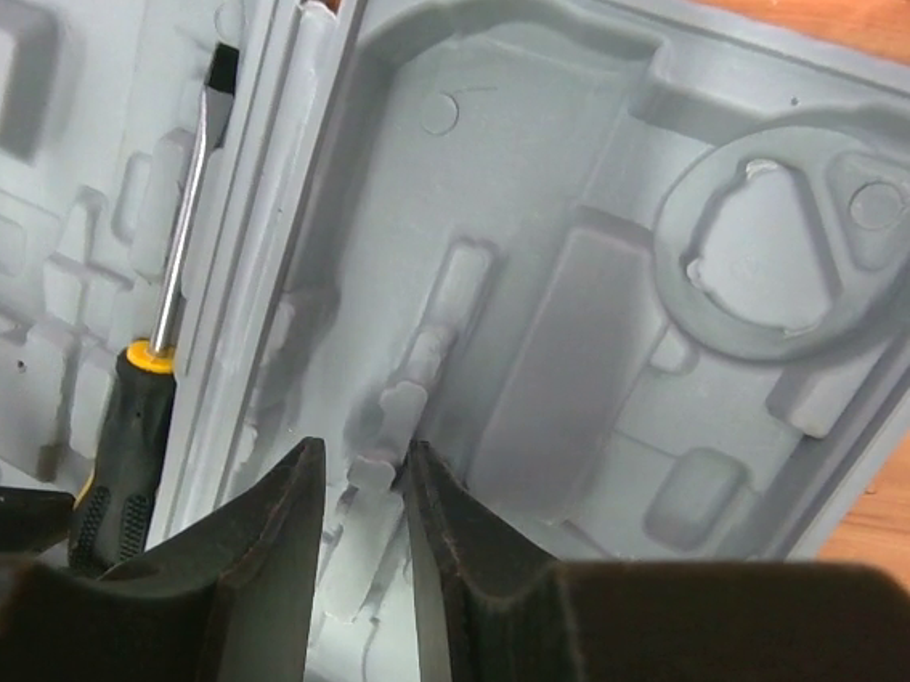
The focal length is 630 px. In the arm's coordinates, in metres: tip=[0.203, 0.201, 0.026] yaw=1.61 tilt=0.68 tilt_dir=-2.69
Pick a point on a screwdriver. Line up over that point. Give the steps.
Screwdriver: at (113, 514)
Going straight down, the gripper lands at: (364, 456)
Offset right in the image ≈ -0.065 m
Offset up in the image ≈ -0.018 m
Image right, in the arm's axes = (cos(yaw), sin(yaw)) = (cos(1.61), sin(1.61)) = (-0.039, 0.999)
Image up, in the arm's axes = (-sin(yaw), cos(yaw)) = (-0.999, -0.039)
Move = offset right × image right + offset up × image up = -0.065 × (-0.039, 0.999) + (-0.018) × (-0.999, -0.039) = (0.021, -0.064) m
Target = tip + move = (0.203, 0.201) + (0.021, -0.064) = (0.224, 0.137) m
Distance to move = √(0.021² + (-0.064)²) = 0.067 m
Lined up before moving (within 0.02 m)? 0.067 ≥ 0.02, so no
